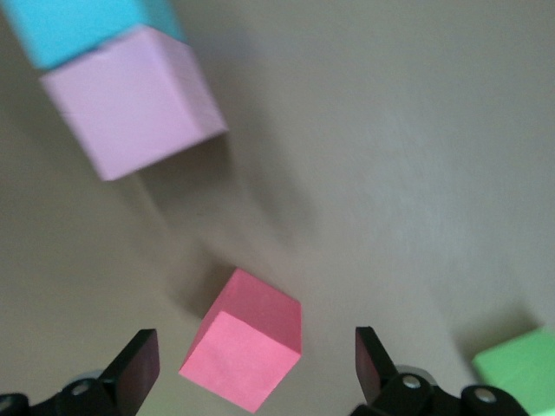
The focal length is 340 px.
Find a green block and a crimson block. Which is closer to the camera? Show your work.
Green block: pixel (519, 371), depth ≈ 24.2 cm
Crimson block: pixel (243, 346), depth ≈ 19.9 cm
Comparison: 19.9 < 24.2
Answer: crimson block
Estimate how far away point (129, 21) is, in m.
0.157
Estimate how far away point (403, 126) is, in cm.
22.3
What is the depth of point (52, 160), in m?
0.241
